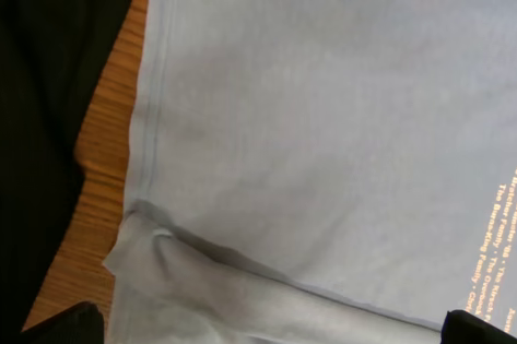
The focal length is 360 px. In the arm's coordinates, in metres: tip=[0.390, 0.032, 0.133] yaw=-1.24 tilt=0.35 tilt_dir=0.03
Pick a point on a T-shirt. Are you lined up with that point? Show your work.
T-shirt: at (374, 189)
Going straight down, the gripper lands at: (249, 223)
Gap right in the image: about 0.084 m
Gap up in the image: about 0.023 m
Image right, in the arm's axes = (cos(yaw), sin(yaw)) = (cos(-1.24), sin(-1.24)) = (0.325, -0.946)
Image up, in the arm's axes = (-sin(yaw), cos(yaw)) = (0.946, 0.325)
Move = gap right * image right + gap up * image up = 0.084 * (0.325, -0.946) + 0.023 * (0.946, 0.325) = (0.049, -0.072) m
Goal = tip + move = (0.390, 0.032) + (0.049, -0.072) = (0.439, -0.040) m
Distance to move = sqrt(0.049^2 + (-0.072)^2) = 0.087 m
Lined up (within 0.02 m)? 0.087 >= 0.02, so no
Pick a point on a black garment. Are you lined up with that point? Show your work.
Black garment: at (16, 52)
Going straight down, the gripper lands at: (249, 223)
Gap right in the image: about -0.129 m
Gap up in the image: about 0.100 m
Image right, in the arm's axes = (cos(yaw), sin(yaw)) = (cos(-1.24), sin(-1.24)) = (0.325, -0.946)
Image up, in the arm's axes = (-sin(yaw), cos(yaw)) = (0.946, 0.325)
Move = gap right * image right + gap up * image up = -0.129 * (0.325, -0.946) + 0.100 * (0.946, 0.325) = (0.053, 0.155) m
Goal = tip + move = (0.390, 0.032) + (0.053, 0.155) = (0.443, 0.187) m
Distance to move = sqrt(0.053^2 + 0.155^2) = 0.164 m
Lined up (within 0.02 m)? 0.164 >= 0.02, so no
